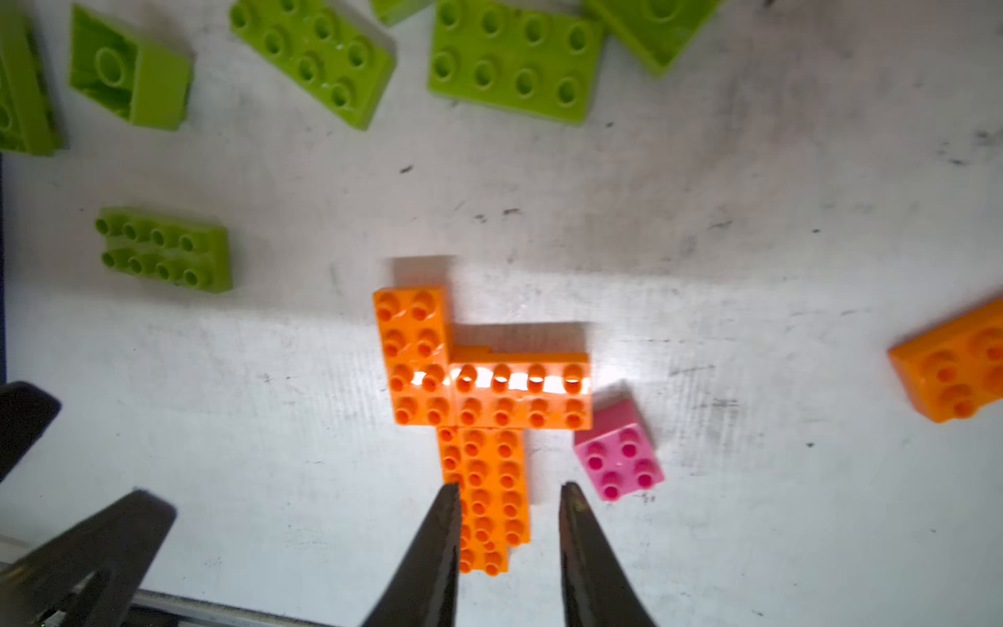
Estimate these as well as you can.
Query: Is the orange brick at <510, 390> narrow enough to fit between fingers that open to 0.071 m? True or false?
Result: True.
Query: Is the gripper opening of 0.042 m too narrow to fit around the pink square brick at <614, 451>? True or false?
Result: False.
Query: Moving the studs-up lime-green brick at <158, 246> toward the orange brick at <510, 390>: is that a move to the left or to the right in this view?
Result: Right.
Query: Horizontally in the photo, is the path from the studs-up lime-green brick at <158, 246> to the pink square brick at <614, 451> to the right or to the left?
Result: Right.
